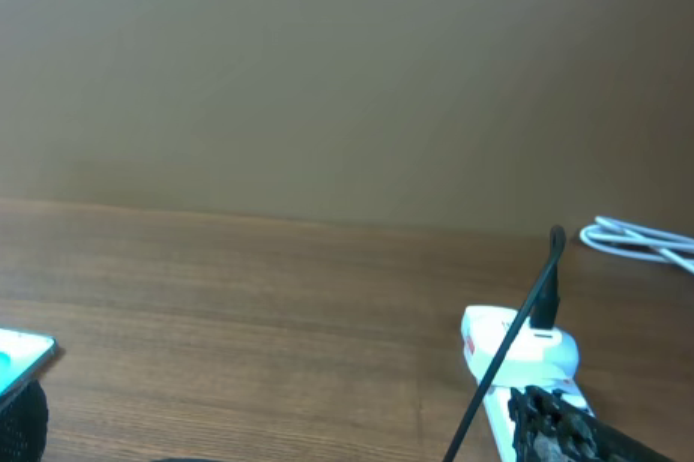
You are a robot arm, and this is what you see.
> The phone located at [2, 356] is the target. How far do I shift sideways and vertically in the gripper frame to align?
left: 0.214m; down: 0.167m
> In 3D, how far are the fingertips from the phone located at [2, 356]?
0.350m
